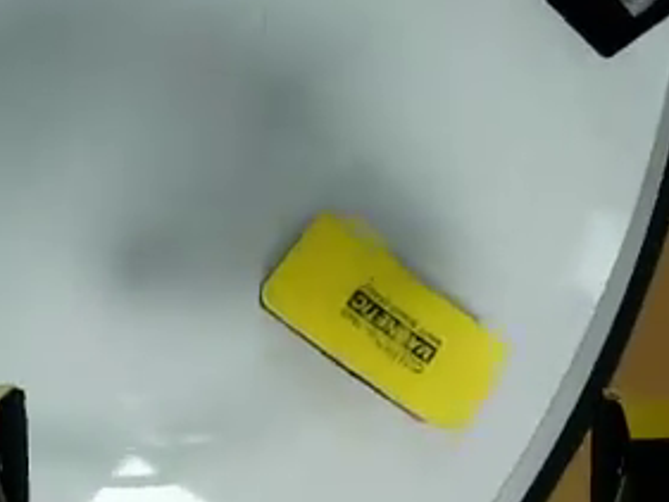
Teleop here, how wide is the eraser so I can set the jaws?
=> 5.0 cm
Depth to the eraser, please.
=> 20.4 cm
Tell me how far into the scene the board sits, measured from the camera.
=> 23.9 cm
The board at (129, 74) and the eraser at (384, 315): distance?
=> 16.8 cm
